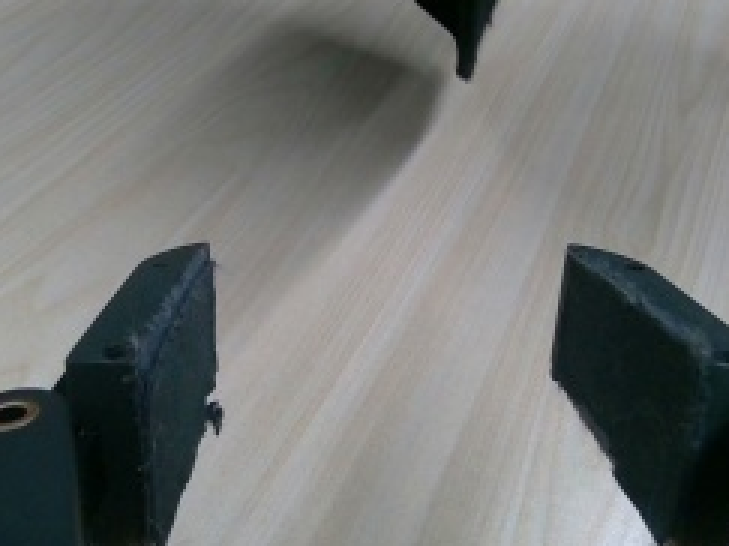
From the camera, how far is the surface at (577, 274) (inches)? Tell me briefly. Roughly 3.9 inches from the viewpoint.
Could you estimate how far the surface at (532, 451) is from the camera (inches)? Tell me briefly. 7.8 inches or so.
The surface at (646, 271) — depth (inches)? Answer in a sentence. I'd estimate 3.7 inches.
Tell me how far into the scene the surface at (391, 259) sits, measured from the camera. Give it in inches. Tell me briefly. 9.6 inches from the camera.
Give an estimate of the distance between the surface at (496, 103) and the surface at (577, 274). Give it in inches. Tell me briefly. 9.2 inches or so.
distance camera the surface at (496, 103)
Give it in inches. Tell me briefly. 12.4 inches from the camera.
